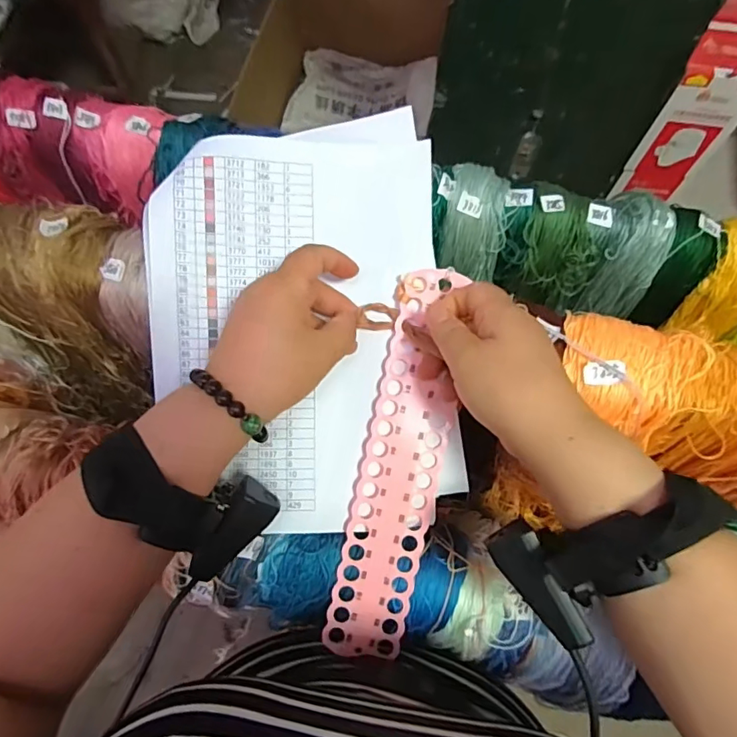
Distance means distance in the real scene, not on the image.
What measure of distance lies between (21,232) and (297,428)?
28.4 centimetres

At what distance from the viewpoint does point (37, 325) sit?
444 millimetres

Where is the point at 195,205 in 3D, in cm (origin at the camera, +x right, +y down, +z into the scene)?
(-12.6, -11.7, 36.4)

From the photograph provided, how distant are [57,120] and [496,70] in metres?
0.730

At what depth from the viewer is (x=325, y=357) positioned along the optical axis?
12.46 inches

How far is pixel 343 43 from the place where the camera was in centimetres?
170.6

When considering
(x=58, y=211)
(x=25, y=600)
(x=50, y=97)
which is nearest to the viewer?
(x=25, y=600)

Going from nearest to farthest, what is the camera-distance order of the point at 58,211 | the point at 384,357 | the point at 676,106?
the point at 384,357 < the point at 58,211 < the point at 676,106

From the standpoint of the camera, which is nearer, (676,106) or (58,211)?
(58,211)

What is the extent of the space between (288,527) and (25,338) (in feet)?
1.060

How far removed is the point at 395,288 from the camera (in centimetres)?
39.0

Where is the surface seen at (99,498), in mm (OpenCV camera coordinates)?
(-145, 70, 263)

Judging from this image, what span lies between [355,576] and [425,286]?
223 millimetres

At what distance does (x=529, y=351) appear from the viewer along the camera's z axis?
300mm

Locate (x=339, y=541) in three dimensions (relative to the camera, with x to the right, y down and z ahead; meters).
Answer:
(-0.024, 0.132, 0.379)

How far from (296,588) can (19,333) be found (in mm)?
357

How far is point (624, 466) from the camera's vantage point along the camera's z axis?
0.877 ft

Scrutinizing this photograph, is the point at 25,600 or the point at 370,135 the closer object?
the point at 25,600

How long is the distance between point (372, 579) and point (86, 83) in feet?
5.923

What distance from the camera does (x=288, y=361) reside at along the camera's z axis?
0.307m

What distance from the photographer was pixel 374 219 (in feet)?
1.299

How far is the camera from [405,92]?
157.8 centimetres

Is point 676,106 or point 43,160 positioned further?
point 676,106
